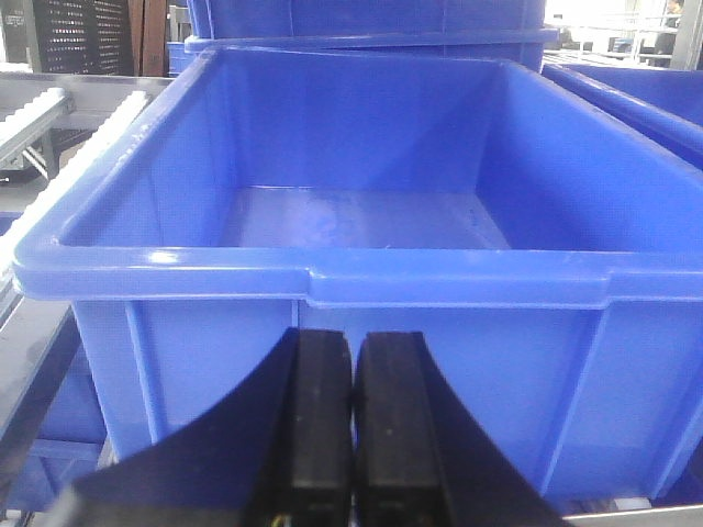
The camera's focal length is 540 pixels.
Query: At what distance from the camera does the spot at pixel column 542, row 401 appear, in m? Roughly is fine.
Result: 0.27
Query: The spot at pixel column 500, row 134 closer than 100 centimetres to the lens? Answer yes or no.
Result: Yes
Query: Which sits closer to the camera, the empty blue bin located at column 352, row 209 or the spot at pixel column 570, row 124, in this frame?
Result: spot at pixel column 570, row 124
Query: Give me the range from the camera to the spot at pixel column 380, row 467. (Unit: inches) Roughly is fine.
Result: 3
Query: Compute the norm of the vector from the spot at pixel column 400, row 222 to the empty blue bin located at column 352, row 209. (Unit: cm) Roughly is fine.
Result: 6
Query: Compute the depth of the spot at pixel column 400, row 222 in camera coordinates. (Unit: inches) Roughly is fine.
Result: 24
